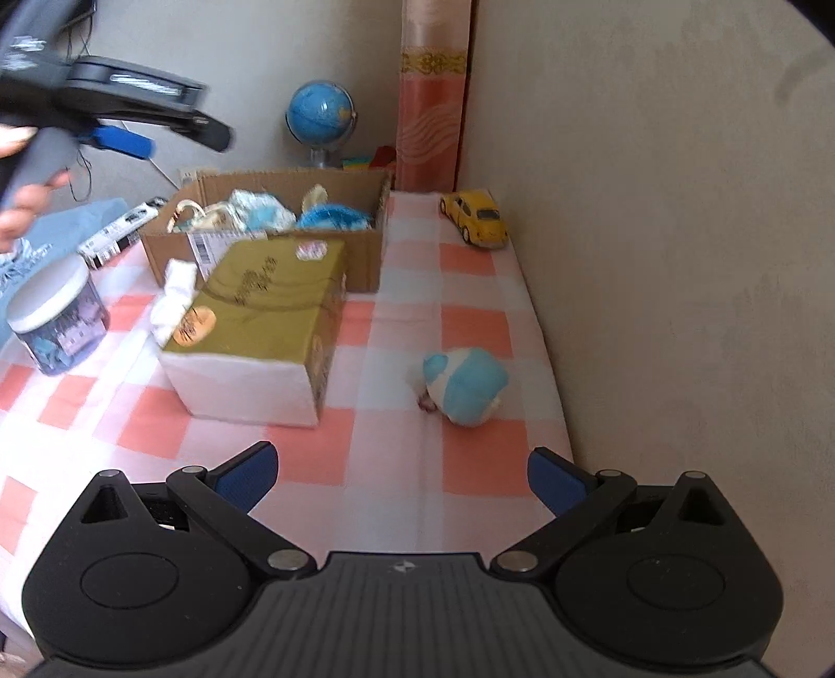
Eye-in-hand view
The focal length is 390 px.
Input: Report the depth value at the box at (250, 351). Round it.
Output: Around 20 cm.
Input: Which is nearer to the camera, would you say: the globe or the jar?
Output: The nearer one is the jar.
Input: I'm trying to tell which is farther from the camera, the yellow toy car or the blue-and-white soft toy.
Output: I think the yellow toy car.
Input: What distance separates the jar at (71, 316) from the box at (250, 351)? Round it.
Output: Best guess: 21 cm.
Input: how far the blue-and-white soft toy at (465, 379) from the yellow toy car at (470, 210)
Round it.
Output: That's roughly 25 cm.
Input: Quick check: width of the blue-and-white soft toy? Round it.
Output: roughly 5 cm
